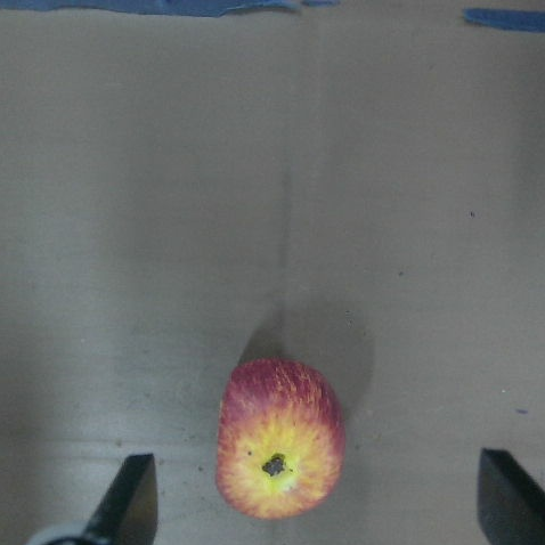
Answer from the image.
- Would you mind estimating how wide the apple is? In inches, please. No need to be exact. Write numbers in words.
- Two inches.
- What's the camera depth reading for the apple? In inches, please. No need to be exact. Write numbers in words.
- Nine inches.
